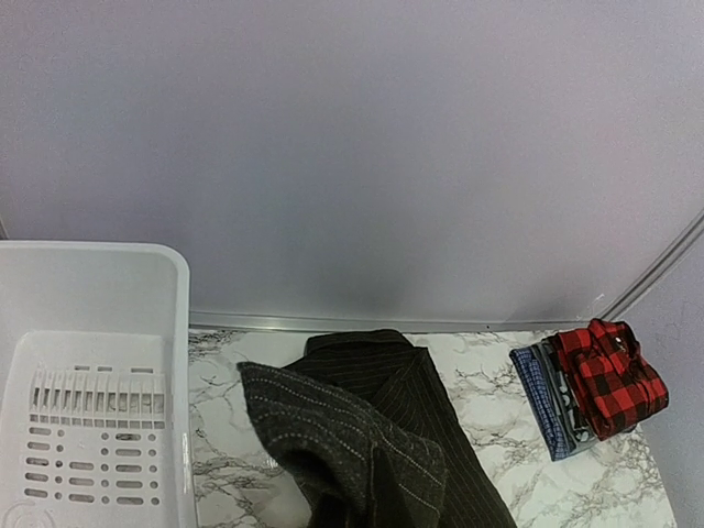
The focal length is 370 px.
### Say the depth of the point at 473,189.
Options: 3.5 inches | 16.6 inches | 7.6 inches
16.6 inches

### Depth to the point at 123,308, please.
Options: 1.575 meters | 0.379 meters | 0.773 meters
0.379 meters

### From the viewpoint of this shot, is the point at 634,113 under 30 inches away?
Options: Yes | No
Yes

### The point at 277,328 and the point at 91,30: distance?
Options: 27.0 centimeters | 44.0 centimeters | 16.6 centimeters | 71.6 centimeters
44.0 centimeters

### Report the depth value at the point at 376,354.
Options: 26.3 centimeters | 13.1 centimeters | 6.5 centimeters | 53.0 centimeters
53.0 centimeters

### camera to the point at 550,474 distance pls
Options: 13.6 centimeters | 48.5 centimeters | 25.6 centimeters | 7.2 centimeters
48.5 centimeters

